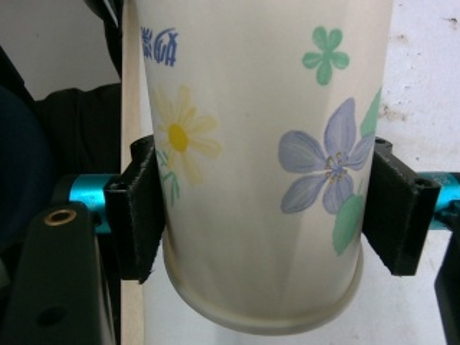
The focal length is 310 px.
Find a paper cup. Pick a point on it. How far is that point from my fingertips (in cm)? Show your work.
Where the fingertips would meet: pixel (257, 190), depth ~ 11.2 cm
Paper cup: pixel (259, 166), depth ~ 7.2 cm
Ahead = object depth - fingertip depth = 7.2 - 11.2 = -4.0 cm
Right of the fingertips ~ -0.3 cm
Down from the fingertips ~ -0.8 cm
Straight-line distance = sqrt(ahead**2 + right**2 + down**2) = sqrt((-4.0)**2 + (-0.3)**2 + (-0.8)**2) = 4.1 cm
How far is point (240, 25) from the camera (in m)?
0.06
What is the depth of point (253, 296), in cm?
8.5
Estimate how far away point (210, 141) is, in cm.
7.2
